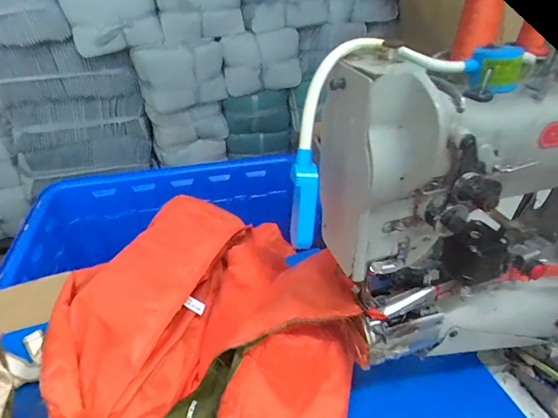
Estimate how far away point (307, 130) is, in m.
0.27
